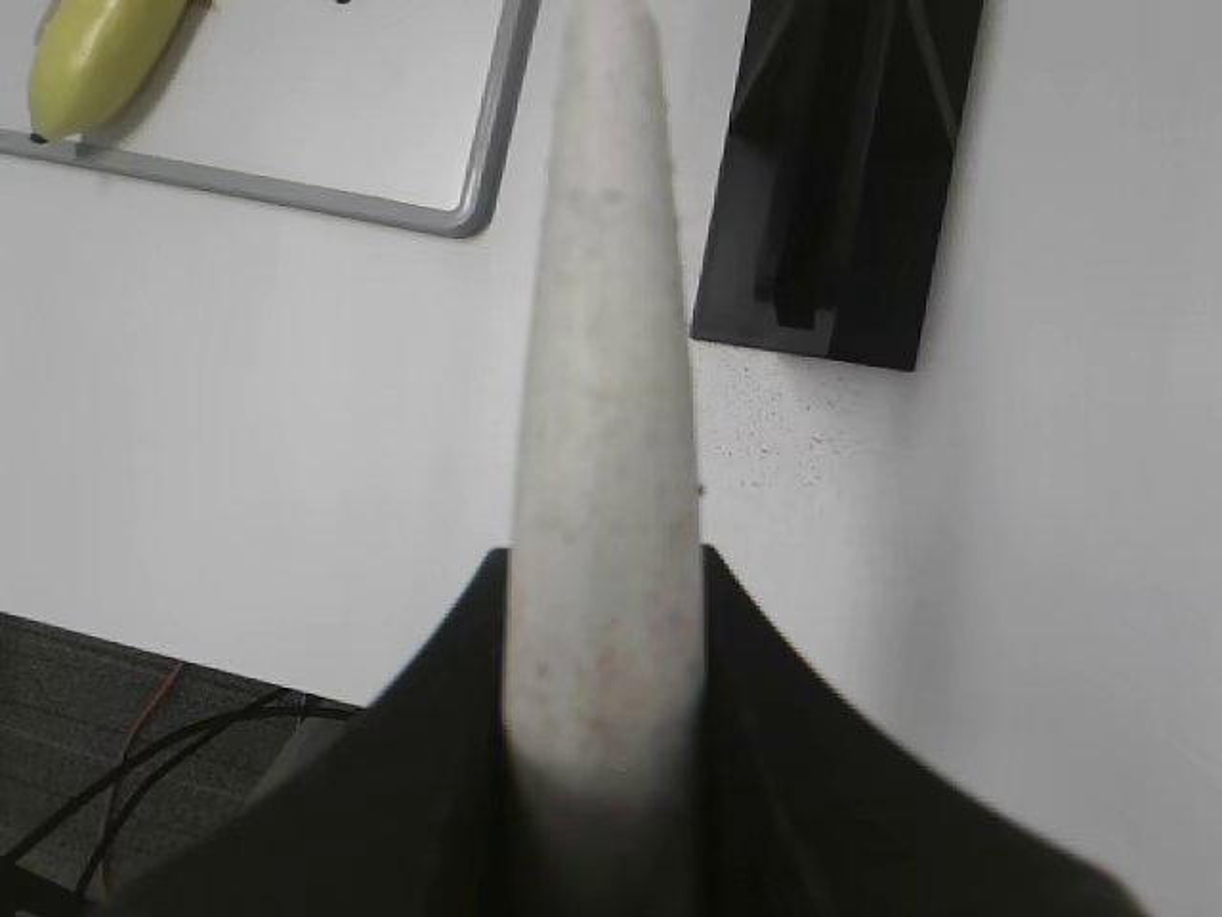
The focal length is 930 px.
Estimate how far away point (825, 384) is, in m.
0.33
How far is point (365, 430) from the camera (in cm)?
36.3
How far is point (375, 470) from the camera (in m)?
0.36
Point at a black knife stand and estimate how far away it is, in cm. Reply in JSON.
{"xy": [839, 174], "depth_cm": 21.1}
